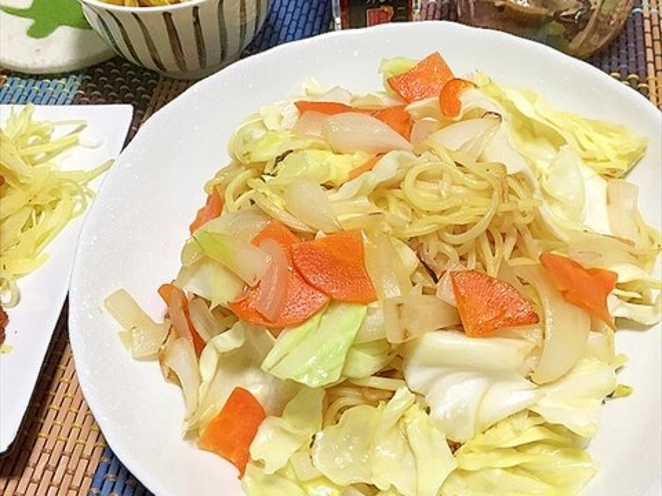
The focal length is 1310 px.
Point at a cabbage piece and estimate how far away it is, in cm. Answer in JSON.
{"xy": [567, 131], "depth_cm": 55.9}
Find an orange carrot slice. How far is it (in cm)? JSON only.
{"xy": [294, 290], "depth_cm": 48.6}
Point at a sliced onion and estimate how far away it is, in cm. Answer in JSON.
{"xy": [556, 327], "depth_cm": 48.1}
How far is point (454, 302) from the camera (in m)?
0.48
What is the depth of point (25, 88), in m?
0.69
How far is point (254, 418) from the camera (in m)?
0.50
